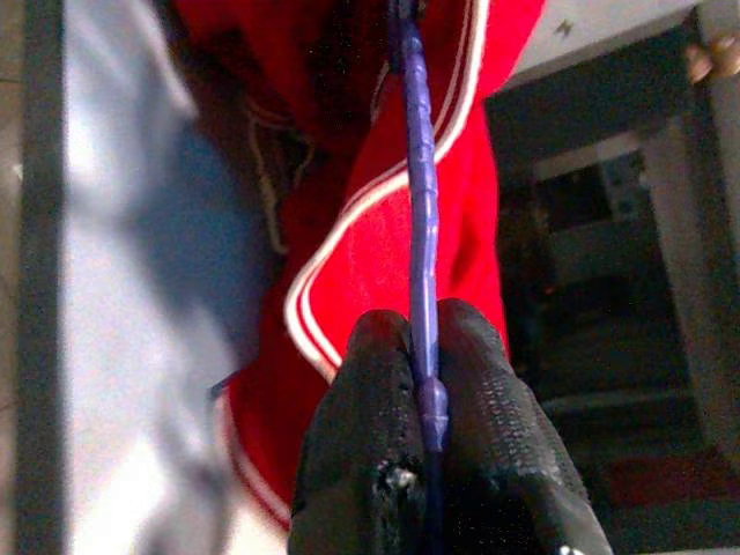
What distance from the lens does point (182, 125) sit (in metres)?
0.176

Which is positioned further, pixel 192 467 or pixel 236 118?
pixel 236 118

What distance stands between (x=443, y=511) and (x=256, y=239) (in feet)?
0.512

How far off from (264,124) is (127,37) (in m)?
0.070

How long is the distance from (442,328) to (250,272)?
123mm

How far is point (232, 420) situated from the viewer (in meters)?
0.163

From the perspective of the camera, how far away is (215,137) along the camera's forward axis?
0.630 feet

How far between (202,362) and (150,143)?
3.04 inches

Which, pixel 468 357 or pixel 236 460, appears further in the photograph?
pixel 236 460

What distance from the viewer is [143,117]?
0.523ft

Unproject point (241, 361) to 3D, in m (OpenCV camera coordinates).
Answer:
(-0.048, 0.032, 0.171)

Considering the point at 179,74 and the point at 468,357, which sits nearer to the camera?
the point at 468,357

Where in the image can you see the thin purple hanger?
(419, 208)

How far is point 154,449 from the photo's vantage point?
0.134 metres

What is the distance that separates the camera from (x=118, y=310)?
0.135 meters

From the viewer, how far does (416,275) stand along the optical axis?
0.265ft

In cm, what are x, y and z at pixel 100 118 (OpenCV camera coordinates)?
(-8.4, -4.9, 14.4)

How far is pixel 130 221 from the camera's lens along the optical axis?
145 mm
